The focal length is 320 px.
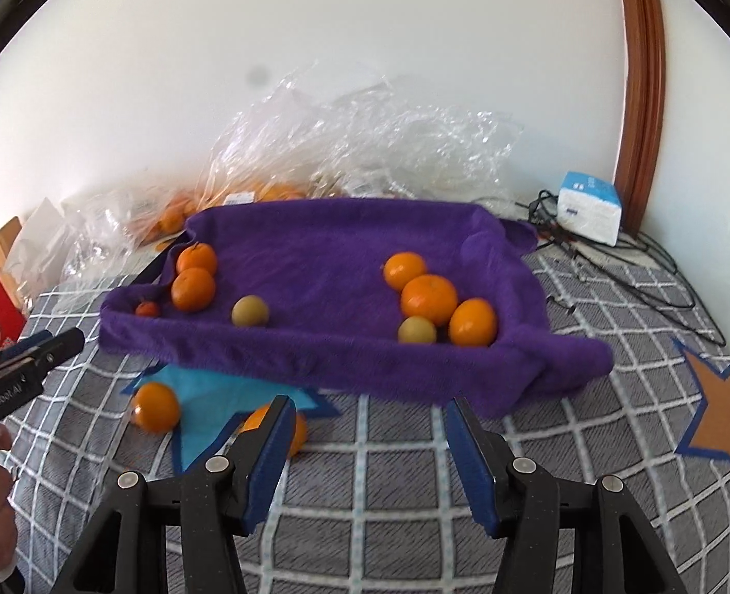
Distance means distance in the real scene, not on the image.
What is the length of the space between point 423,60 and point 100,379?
1.768ft

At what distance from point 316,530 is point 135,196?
0.494 metres

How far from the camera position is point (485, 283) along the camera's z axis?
237mm

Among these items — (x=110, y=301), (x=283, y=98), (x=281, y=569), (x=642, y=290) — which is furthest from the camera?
(x=283, y=98)

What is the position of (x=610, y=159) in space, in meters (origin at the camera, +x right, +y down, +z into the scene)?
(0.436, -0.259, 0.403)

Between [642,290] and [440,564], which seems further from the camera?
[642,290]

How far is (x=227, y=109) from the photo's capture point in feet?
1.335

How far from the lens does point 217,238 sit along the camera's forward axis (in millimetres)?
350

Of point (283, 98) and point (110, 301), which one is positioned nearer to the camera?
point (110, 301)

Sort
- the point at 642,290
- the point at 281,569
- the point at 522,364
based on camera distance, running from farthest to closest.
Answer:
the point at 642,290, the point at 522,364, the point at 281,569

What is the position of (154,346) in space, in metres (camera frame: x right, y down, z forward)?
(-0.164, 0.035, 0.206)

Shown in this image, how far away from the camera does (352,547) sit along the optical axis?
11.3 cm

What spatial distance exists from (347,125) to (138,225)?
31.1cm

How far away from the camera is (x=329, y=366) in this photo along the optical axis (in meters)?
0.179

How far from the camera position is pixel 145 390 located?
0.161m

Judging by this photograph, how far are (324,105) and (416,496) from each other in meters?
0.451

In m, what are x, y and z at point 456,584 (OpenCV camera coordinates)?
(0.041, 0.127, 0.094)

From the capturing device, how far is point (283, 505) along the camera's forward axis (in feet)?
0.434

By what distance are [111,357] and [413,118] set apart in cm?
42.3

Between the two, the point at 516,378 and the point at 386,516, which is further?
the point at 516,378

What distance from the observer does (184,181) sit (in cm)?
47.6

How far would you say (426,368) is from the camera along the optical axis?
0.167 metres

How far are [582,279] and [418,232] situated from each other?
17.7cm
